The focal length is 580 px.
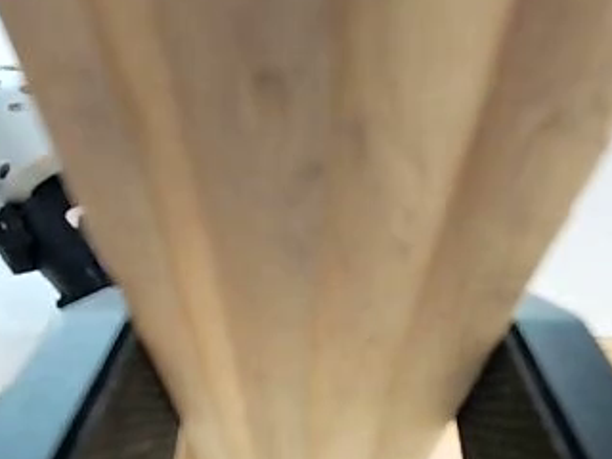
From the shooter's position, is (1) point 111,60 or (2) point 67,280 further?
(2) point 67,280

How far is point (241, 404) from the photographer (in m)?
0.076

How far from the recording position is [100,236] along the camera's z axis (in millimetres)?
61

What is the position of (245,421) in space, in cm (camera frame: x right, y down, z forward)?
(-0.8, 2.7, 7.9)

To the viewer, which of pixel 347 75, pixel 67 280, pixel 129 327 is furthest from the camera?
pixel 67 280

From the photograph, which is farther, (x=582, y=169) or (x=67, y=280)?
(x=67, y=280)

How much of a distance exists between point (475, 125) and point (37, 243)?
216mm

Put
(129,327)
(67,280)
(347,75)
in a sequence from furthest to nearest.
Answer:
(67,280), (129,327), (347,75)

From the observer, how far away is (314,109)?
0.169 ft

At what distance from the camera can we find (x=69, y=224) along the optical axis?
0.232 metres

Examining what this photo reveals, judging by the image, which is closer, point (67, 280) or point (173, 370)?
point (173, 370)

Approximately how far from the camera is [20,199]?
0.232 metres

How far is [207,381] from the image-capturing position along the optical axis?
0.074 m

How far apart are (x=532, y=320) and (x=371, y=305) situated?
0.075ft

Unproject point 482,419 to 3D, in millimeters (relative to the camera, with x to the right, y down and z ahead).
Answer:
(23, 25, 74)

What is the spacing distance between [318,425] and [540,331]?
3.1 centimetres

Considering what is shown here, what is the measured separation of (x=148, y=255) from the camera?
0.203 ft

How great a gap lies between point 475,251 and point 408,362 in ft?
0.059

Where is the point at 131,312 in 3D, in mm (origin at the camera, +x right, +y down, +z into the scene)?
(-21, 10, 69)

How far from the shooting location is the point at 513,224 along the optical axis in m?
0.059

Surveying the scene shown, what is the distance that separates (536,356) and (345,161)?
33mm

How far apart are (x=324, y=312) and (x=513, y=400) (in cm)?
2.4

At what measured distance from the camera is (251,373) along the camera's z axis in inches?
2.79
